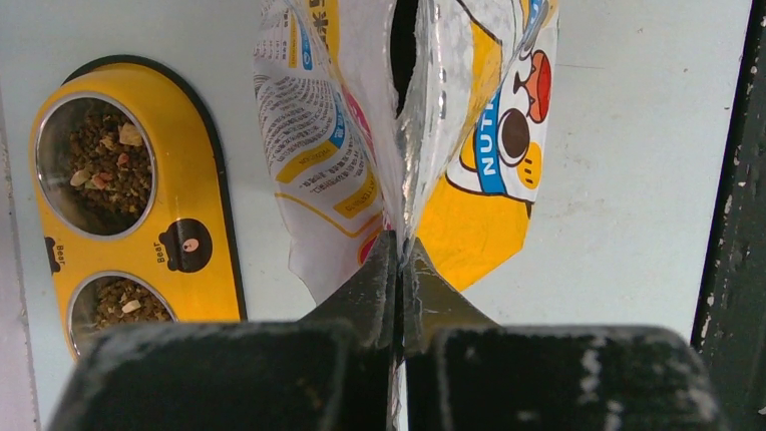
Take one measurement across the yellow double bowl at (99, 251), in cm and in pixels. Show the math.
Actual span ≈ 23.7 cm
Opposite edges: (105, 59), (151, 291)
Span in the image = √((151 - 105)² + (291 - 59)²) = 237 px
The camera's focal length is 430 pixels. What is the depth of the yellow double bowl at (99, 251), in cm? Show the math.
Distance from the camera = focal length · actual span / span in the image = 430 · 23.7 / 237 = 43.0 cm
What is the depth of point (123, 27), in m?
0.42
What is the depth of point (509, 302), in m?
0.38
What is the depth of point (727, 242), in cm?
33.3
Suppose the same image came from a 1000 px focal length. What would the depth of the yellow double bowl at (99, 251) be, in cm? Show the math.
Distance from the camera = focal length · actual span / span in the image = 1000 · 23.7 / 237 = 100.0 cm
